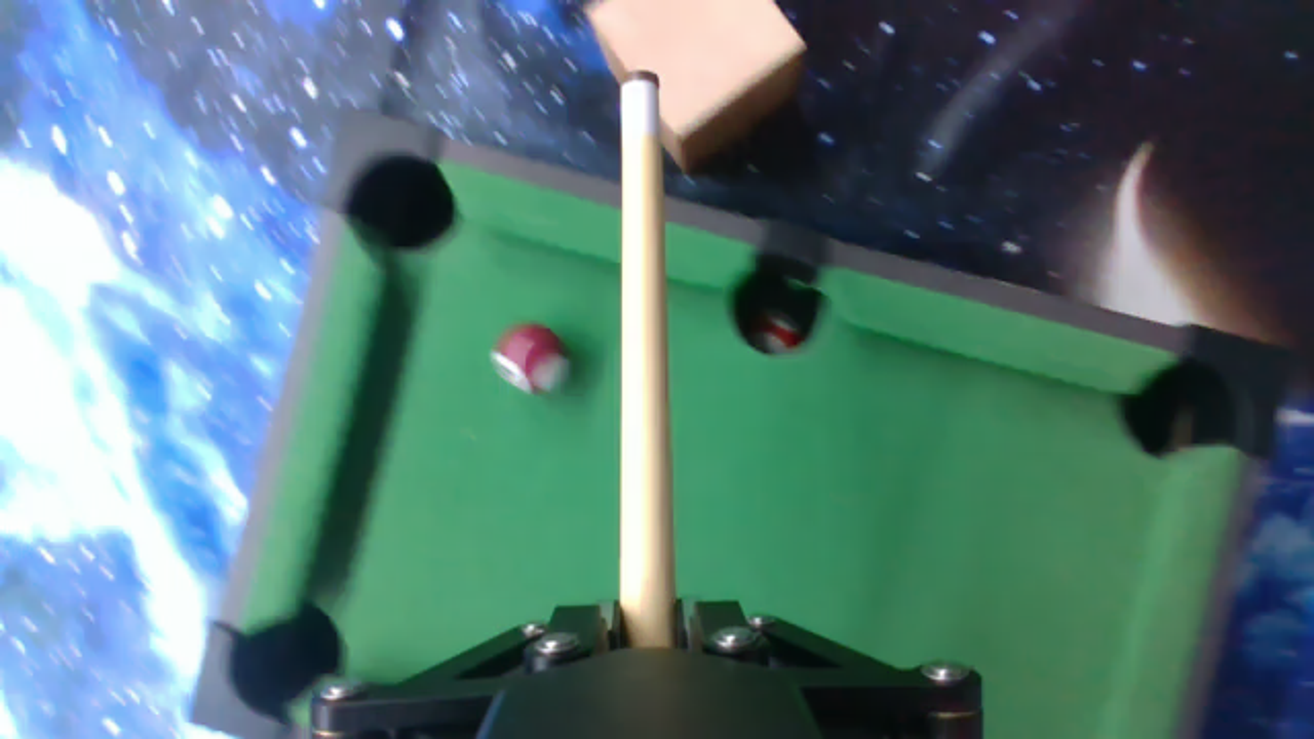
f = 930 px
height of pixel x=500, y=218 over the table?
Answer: Its height is 2.5 inches.
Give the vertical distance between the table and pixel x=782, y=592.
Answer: Its height is 2.0 inches.
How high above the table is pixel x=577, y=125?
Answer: Its height is 0.0 inches.
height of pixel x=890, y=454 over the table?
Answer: Its height is 2.0 inches.
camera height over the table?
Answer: The camera is at 15.6 inches.
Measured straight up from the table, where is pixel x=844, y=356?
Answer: Its height is 2.0 inches.
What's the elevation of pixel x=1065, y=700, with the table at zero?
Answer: It's 2.1 inches up.
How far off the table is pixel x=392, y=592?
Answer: It's 2.0 inches up.
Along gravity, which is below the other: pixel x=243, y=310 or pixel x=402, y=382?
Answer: Pixel x=243, y=310 is lower.
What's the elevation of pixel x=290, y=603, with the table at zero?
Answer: It's 2.5 inches up.
